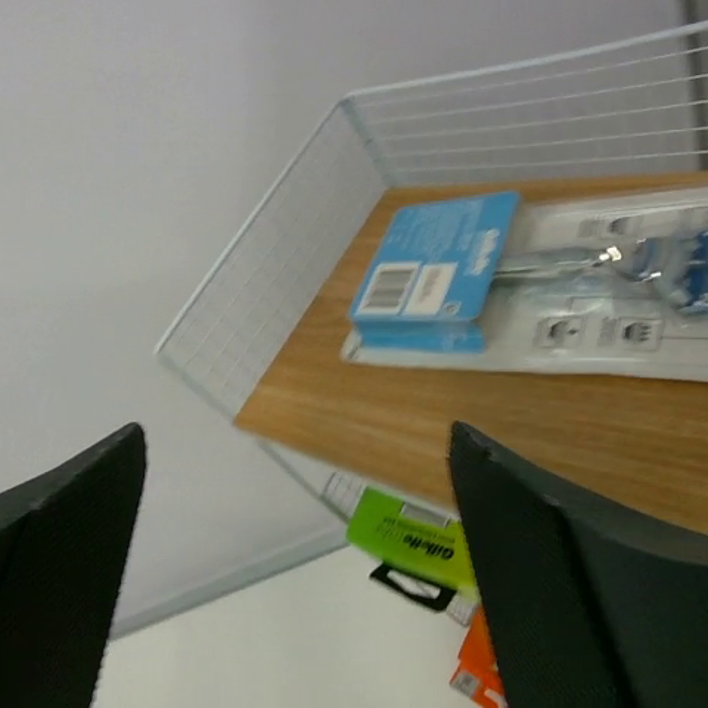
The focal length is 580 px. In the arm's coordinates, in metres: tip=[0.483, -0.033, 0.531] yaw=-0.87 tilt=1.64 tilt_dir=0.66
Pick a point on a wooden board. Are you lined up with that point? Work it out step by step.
Wooden board: pixel (682, 450)
Spot straight below the gripper: (438, 580)
Gap right in the picture: about 0.093 m
Gap up in the picture: about 0.024 m
Picture right, in the arm's axes = (cos(yaw), sin(yaw)) = (cos(-0.87), sin(-0.87)) = (0.645, -0.764)
Picture up, in the arm's axes = (-sin(yaw), cos(yaw)) = (0.764, 0.645)
Move = gap right * picture right + gap up * picture up = 0.093 * (0.645, -0.764) + 0.024 * (0.764, 0.645) = (0.078, -0.056) m
New position = tip + move = (0.483, -0.033) + (0.078, -0.056) = (0.561, -0.089) m
Distance to move = sqrt(0.078^2 + (-0.056)^2) = 0.096 m
Lined up (within 0.02 m)? 0.096 >= 0.02, so no
